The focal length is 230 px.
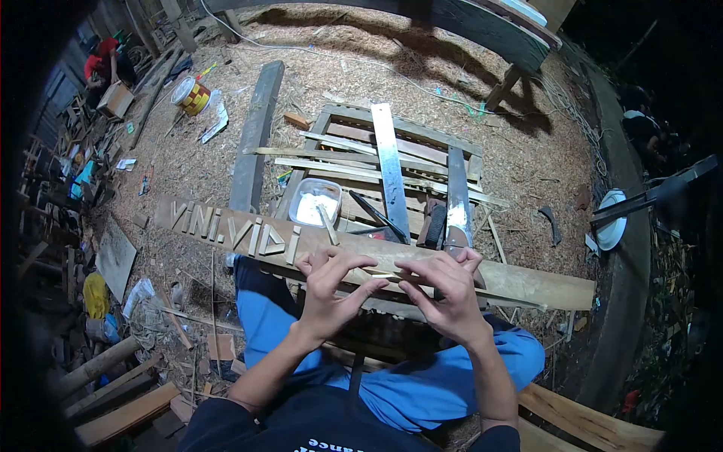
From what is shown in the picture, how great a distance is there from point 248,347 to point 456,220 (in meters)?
0.540

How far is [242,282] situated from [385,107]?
0.532 metres

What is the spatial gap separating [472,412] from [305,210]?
54.7 centimetres

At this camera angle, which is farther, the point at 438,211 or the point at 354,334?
the point at 354,334

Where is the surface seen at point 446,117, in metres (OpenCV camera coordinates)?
(0.366, -0.550, 0.976)

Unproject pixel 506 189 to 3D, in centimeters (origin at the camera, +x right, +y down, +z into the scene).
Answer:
(61.5, -19.7, 90.9)

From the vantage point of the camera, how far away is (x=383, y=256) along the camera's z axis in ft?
1.324

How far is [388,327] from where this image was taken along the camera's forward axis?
2.575 feet

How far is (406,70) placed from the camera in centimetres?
96.9

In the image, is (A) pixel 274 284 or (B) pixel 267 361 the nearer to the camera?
(B) pixel 267 361

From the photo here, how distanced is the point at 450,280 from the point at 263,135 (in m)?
0.928

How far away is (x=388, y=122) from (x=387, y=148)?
0.060 meters

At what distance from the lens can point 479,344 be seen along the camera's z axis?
0.820 ft

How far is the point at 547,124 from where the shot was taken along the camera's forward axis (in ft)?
3.431

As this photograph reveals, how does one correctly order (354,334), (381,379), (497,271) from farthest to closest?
(354,334)
(381,379)
(497,271)

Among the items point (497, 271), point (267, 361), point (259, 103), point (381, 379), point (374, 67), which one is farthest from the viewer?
point (374, 67)

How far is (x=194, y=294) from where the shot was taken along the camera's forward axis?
0.740 metres

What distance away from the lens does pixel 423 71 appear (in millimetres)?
970

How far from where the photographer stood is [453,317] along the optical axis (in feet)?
0.814

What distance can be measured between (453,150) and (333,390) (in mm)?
568

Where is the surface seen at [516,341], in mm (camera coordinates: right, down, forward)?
(271, 202, 334)

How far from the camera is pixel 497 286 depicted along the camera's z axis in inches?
15.59

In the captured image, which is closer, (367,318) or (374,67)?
(367,318)
